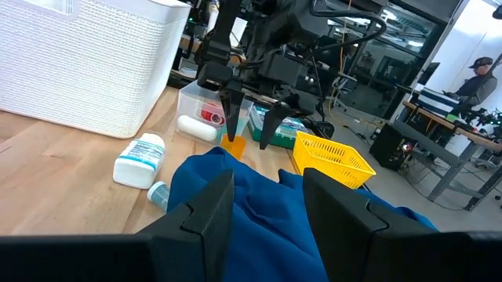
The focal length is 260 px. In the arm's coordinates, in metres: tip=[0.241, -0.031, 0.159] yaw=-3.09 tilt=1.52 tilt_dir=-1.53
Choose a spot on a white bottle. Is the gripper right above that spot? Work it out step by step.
White bottle: pixel (138, 163)
Spot straight below the gripper: below the picture
Offset right in the picture ≈ -0.113 m
Offset up in the picture ≈ 0.182 m
Picture right, in the arm's axes = (cos(yaw), sin(yaw)) = (cos(-3.09), sin(-3.09)) = (-0.999, -0.052)
Picture up, in the arm's axes = (-sin(yaw), cos(yaw)) = (0.052, -0.999)
Move = offset right × picture right + offset up × picture up = -0.113 × (-0.999, -0.052) + 0.182 × (0.052, -0.999) = (0.122, -0.176) m
Goal = tip + move = (0.241, -0.031) + (0.122, -0.176) = (0.363, -0.207) m
Length of the move = √(0.122² + (-0.176)²) = 0.214 m
Lined up (within 0.02 m)? 0.214 ≥ 0.02, so no
